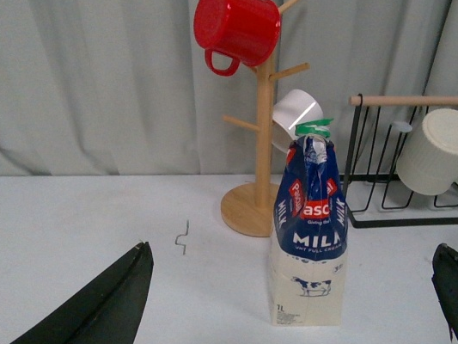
the milk aperture needed = 7.2 cm.
estimated depth of the milk = 27.8 cm.
